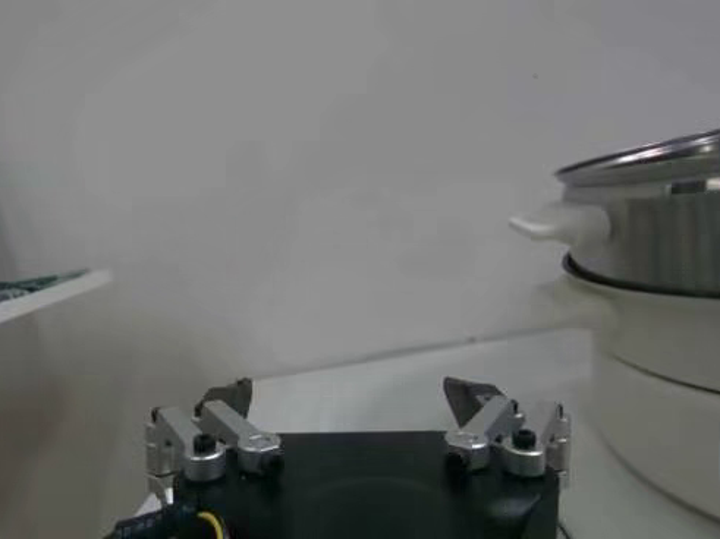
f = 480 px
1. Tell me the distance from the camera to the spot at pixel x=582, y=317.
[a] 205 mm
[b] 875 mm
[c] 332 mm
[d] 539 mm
c
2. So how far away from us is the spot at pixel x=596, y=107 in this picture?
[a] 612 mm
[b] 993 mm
a
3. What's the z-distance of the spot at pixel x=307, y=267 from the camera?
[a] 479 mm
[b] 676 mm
b
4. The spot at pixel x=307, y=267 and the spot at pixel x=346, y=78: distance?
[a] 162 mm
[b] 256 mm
b
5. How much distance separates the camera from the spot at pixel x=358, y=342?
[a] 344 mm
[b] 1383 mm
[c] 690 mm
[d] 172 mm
c
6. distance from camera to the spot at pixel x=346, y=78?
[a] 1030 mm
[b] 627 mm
b
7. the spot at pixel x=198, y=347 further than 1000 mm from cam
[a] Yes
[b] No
b
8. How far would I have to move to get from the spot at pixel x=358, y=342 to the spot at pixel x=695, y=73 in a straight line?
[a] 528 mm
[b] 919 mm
a
